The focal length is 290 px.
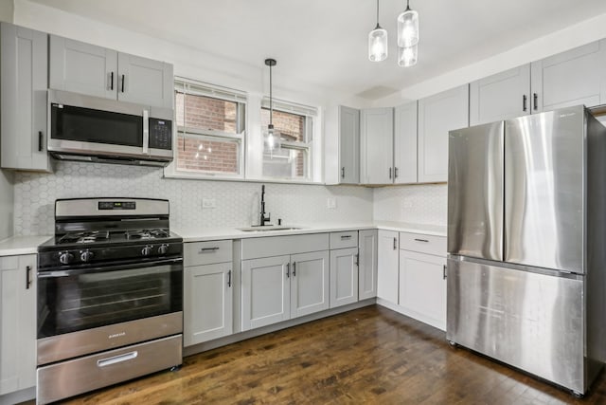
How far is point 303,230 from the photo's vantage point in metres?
2.79

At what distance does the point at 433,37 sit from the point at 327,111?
1404 mm

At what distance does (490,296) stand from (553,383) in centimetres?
60

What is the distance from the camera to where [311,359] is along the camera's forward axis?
2223 millimetres

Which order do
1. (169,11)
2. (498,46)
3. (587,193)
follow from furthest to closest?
(498,46) → (169,11) → (587,193)

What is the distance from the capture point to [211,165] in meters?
3.03

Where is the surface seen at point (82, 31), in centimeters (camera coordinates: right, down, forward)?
(-175, -135, 234)

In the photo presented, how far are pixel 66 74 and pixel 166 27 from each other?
34.2 inches

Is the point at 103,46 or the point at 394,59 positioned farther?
the point at 394,59

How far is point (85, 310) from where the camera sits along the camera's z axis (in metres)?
1.80

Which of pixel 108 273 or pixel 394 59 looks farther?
pixel 394 59

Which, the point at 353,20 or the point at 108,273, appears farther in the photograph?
the point at 353,20

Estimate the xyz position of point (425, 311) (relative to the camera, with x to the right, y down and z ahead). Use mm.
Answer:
(1173, 1042, 2818)

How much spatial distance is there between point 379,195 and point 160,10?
10.3ft

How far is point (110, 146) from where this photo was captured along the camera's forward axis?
2080 millimetres

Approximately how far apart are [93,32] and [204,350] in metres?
2.70

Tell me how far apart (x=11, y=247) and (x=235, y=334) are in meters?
1.61

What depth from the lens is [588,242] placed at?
1.84 metres

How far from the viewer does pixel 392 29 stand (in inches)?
96.1

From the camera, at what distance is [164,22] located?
7.81 ft

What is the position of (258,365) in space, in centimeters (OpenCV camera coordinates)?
(-33, 119, 215)

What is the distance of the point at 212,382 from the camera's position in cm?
194

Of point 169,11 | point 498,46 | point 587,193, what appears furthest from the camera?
point 498,46
